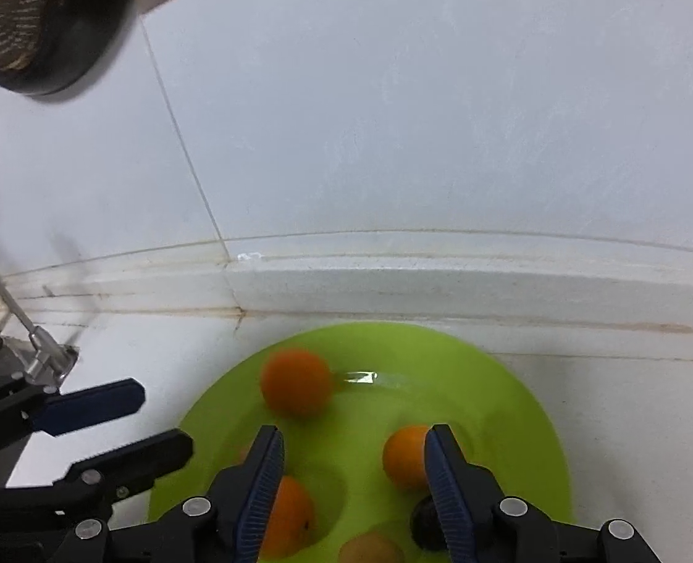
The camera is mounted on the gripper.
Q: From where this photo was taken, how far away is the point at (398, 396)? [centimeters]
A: I'd estimate 21.0 cm.
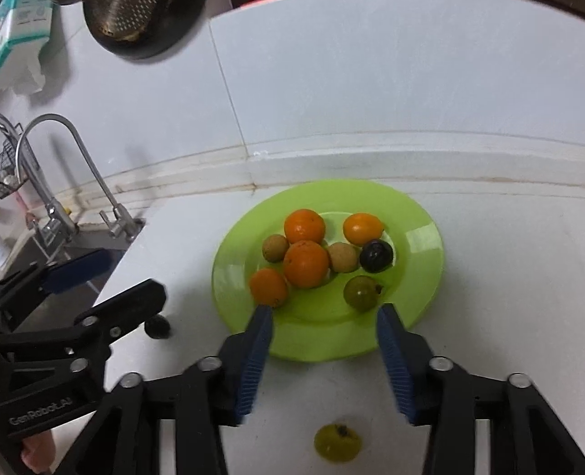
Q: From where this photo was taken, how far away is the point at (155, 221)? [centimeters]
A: I'd estimate 41.0 cm.
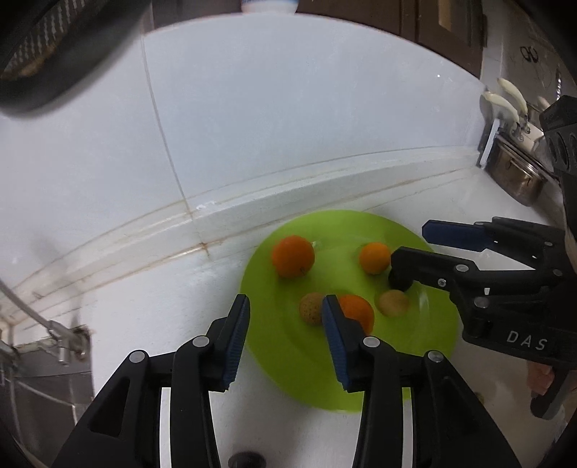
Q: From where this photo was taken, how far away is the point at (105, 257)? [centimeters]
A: I'd estimate 20.4 cm.
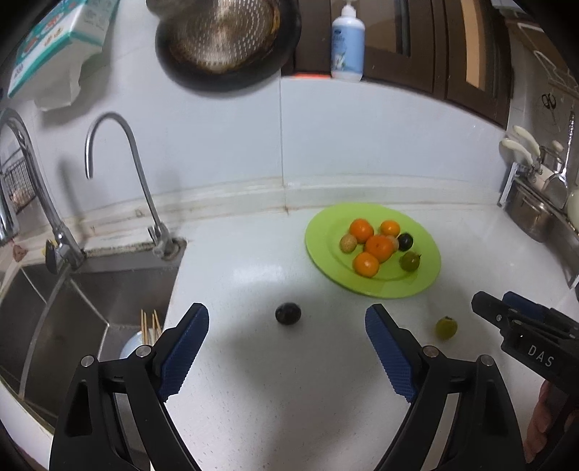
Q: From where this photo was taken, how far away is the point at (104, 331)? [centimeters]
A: I'd estimate 40.4 cm.
